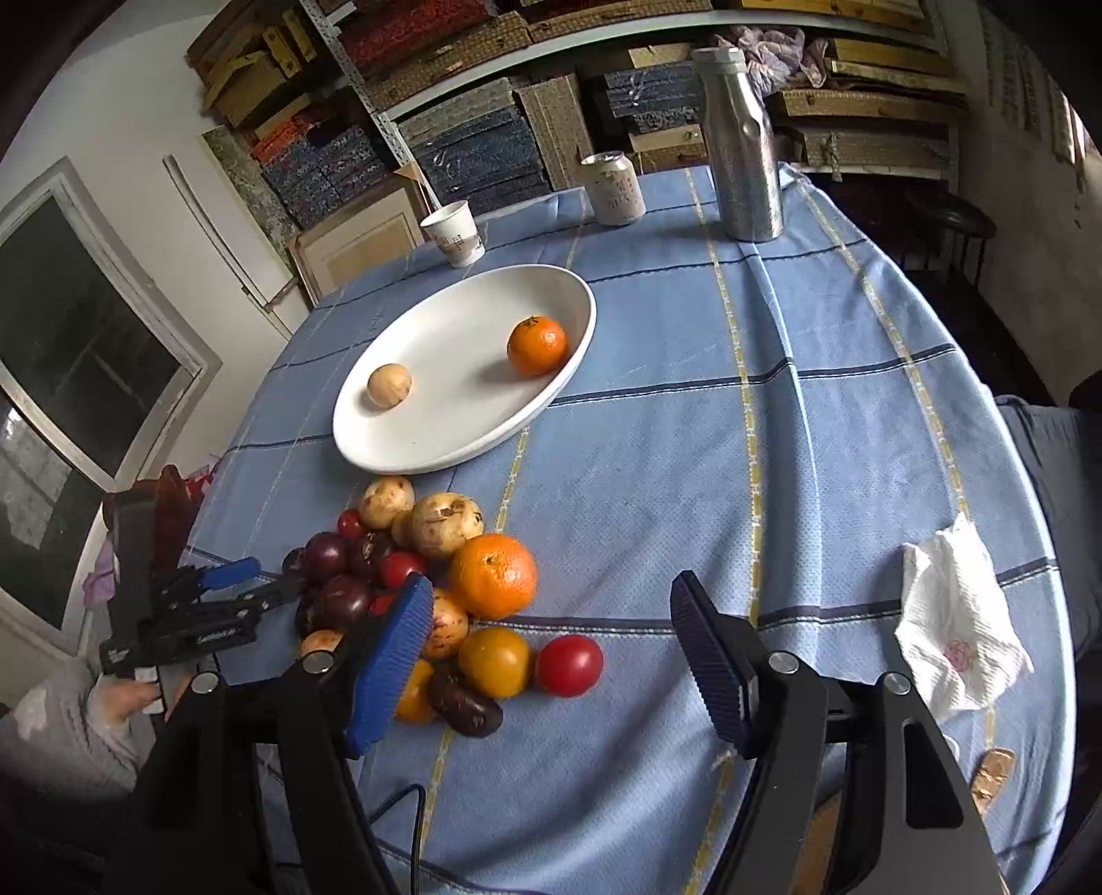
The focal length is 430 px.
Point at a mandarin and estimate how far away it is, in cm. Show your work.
Pixel: (538, 346)
Edge pixels: (508, 356), (567, 336)
Apparent span = √((567 − 508)² + (356 − 336)²) = 62 px
Physical span ≈ 4.6 cm
Depth = focal length × physical span / apparent span = 430 × 4.6 / 62 = 31.9 cm
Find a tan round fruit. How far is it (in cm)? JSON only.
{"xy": [390, 386], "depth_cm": 35.9}
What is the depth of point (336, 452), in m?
0.39
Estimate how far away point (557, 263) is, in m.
0.45
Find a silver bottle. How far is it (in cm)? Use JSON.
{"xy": [741, 145], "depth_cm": 28.0}
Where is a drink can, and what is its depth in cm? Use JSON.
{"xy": [614, 188], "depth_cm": 41.2}
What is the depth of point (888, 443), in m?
0.20
